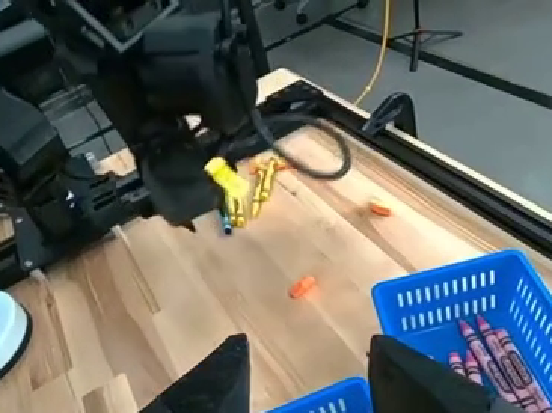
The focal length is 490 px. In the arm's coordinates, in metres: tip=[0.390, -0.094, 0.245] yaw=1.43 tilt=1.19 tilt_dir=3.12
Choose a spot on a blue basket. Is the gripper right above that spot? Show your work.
Blue basket: pixel (490, 287)
Going straight down, the gripper lands: below the picture
Offset right in the picture ≈ 0.101 m
Offset up in the picture ≈ 0.196 m
Picture right, in the arm's axes = (cos(yaw), sin(yaw)) = (cos(1.43), sin(1.43)) = (0.140, 0.990)
Picture up, in the arm's axes = (-sin(yaw), cos(yaw)) = (-0.990, 0.140)
Move = offset right * picture right + offset up * picture up = 0.101 * (0.140, 0.990) + 0.196 * (-0.990, 0.140) = (-0.180, 0.127) m
Target = tip + move = (0.390, -0.094) + (-0.180, 0.127) = (0.210, 0.033) m
Distance to move = sqrt((-0.180)^2 + 0.127^2) = 0.220 m
Lined up (within 0.02 m)? 0.220 >= 0.02, so no
